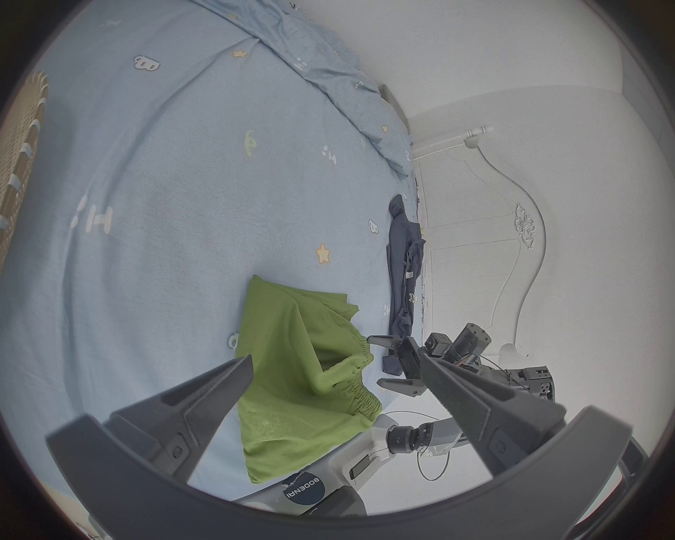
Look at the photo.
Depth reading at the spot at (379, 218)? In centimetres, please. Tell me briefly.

The scene depth at the spot at (379, 218) is 55.3 cm.

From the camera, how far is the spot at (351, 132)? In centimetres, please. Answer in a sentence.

Measured from the camera, the spot at (351, 132) is 48.5 cm away.

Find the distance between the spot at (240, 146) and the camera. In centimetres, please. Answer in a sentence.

The camera sees the spot at (240, 146) at a depth of 22.2 cm.

